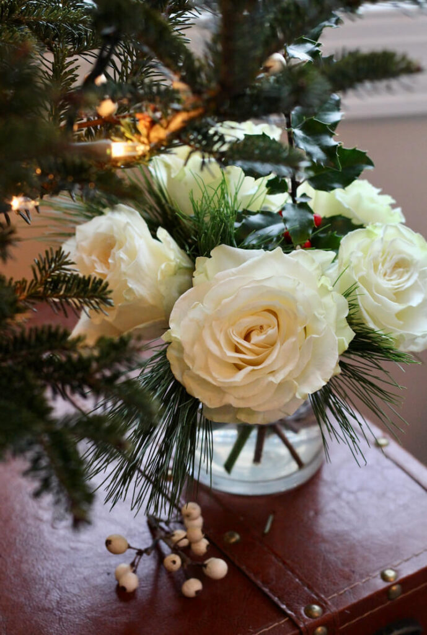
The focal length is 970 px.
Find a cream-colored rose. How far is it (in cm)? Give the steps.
Pixel: (257, 333)
Edge pixels: (190, 394), (333, 257)
Size in the image = sqrt((333 - 190)^2 + (394 - 257)^2) = 198 px
True size: about 10.2 cm
Distance from the camera = focal length * true size / size in the image = 970 * 10.2 / 198 = 50.0 cm
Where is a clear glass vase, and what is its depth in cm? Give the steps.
Pixel: (263, 454)
Edge pixels: (194, 472), (321, 441)
Size in the image = sqrt((321 - 194)^2 + (472 - 441)^2) = 131 px
True size: about 8.8 cm
Distance from the camera = focal length * true size / size in the image = 970 * 8.8 / 131 = 65.2 cm
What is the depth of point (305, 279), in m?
0.503
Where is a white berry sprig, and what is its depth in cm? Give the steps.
Pixel: (175, 552)
Edge pixels: (110, 552), (223, 560)
Size in the image = sqrt((223 - 110)^2 + (560 - 552)^2) = 113 px
True size: about 6.8 cm
Distance from the camera = focal length * true size / size in the image = 970 * 6.8 / 113 = 58.4 cm
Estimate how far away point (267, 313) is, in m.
0.499
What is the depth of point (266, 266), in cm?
49.9
